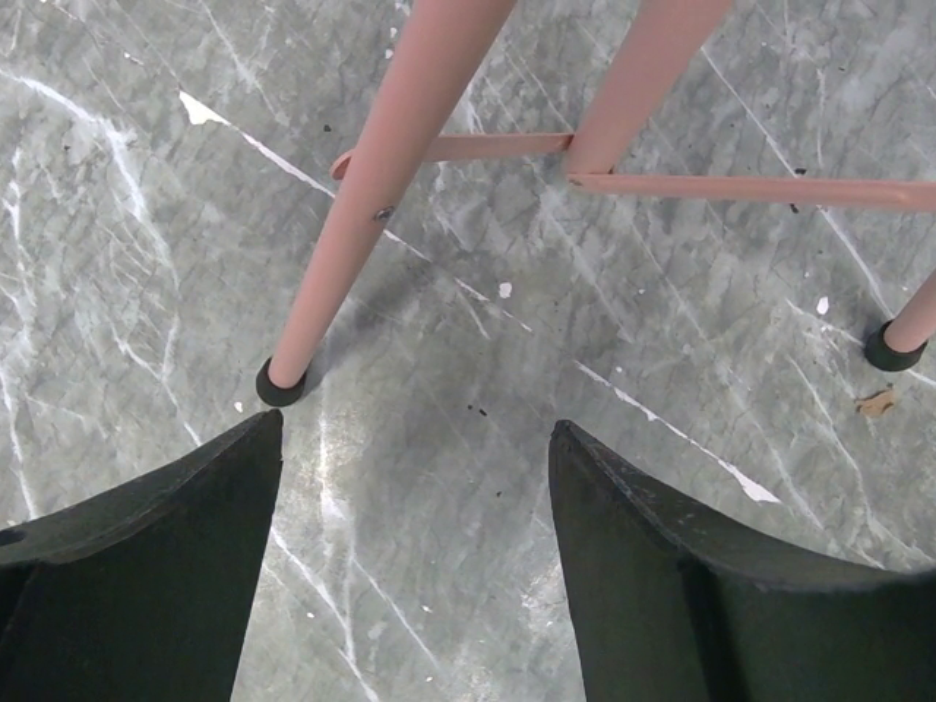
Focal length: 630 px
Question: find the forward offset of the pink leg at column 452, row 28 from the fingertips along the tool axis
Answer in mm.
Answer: approximately 25 mm

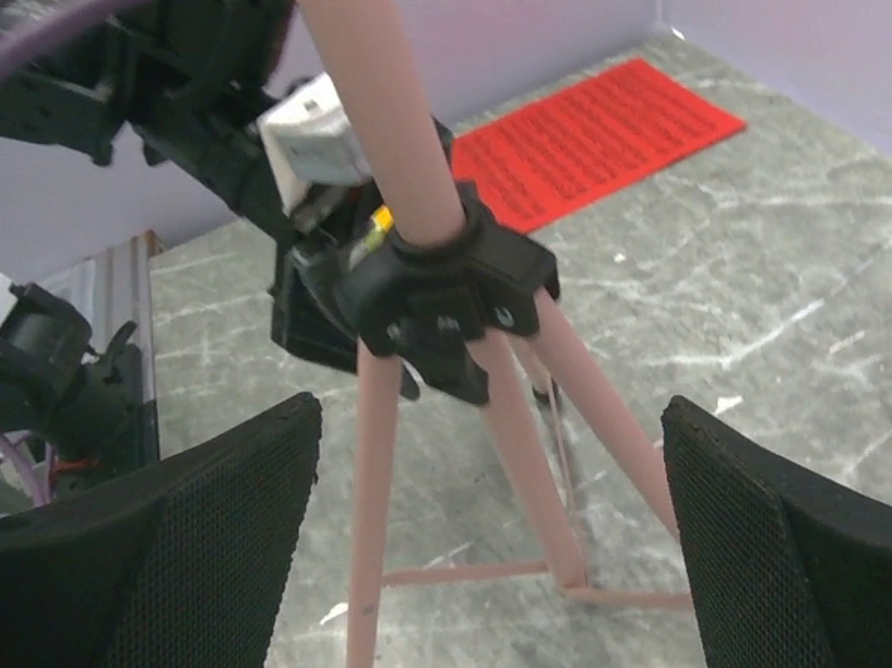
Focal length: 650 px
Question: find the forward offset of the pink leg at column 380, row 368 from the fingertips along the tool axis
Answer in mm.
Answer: approximately 50 mm

